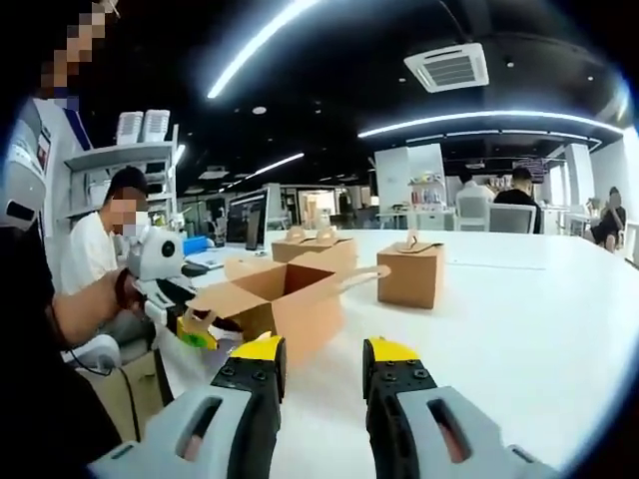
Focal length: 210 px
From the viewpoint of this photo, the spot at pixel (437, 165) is 3.46 m away.
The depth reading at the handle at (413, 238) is 0.33 m.
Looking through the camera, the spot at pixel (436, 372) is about 0.15 m away.
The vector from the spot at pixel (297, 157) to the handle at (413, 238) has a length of 5.34 m.
